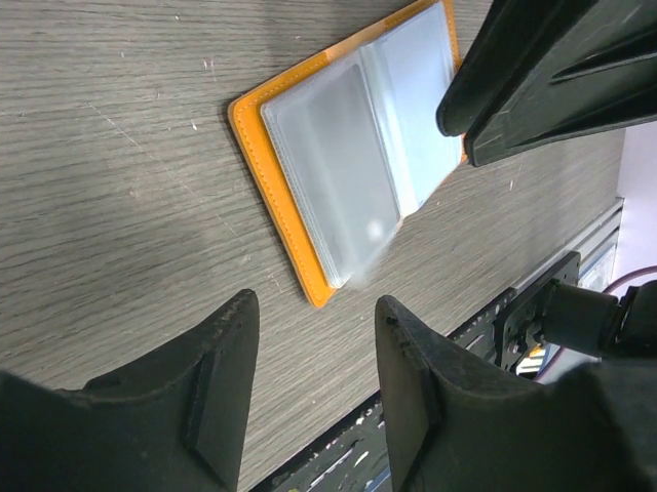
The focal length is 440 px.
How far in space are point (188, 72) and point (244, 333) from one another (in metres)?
0.10

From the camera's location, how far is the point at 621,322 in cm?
39.9

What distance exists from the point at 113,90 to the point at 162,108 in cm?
1.7

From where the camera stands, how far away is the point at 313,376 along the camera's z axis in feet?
0.77

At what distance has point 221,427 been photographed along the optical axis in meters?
0.09

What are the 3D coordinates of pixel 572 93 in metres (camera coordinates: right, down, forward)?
(0.084, -0.053, 0.154)

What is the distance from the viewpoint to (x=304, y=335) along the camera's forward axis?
8.77 inches

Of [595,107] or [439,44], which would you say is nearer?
[595,107]

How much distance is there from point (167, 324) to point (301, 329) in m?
0.07

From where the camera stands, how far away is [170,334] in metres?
0.17

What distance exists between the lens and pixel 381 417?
11.47 inches

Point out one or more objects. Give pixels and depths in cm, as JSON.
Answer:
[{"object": "holder", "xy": [296, 238], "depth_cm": 19.6}]

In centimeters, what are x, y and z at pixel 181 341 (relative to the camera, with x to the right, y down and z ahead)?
(-3.3, 2.1, 9.8)

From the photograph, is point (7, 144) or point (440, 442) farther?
point (7, 144)

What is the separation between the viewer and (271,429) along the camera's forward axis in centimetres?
21.9

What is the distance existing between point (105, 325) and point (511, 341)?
0.36 meters

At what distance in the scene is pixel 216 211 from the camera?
6.81 inches

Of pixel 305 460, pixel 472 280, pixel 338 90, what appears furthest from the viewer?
pixel 472 280
